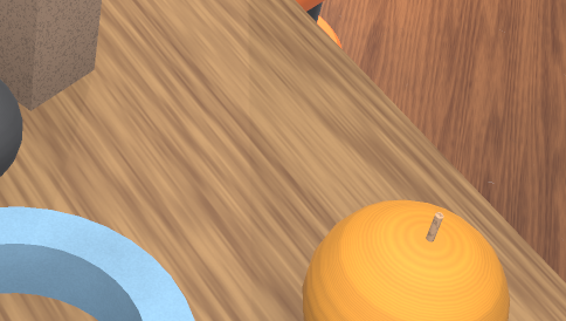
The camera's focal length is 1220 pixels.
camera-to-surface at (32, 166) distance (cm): 43.2
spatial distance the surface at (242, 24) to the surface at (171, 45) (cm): 3.6
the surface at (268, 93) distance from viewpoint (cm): 48.5
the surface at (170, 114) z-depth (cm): 46.5
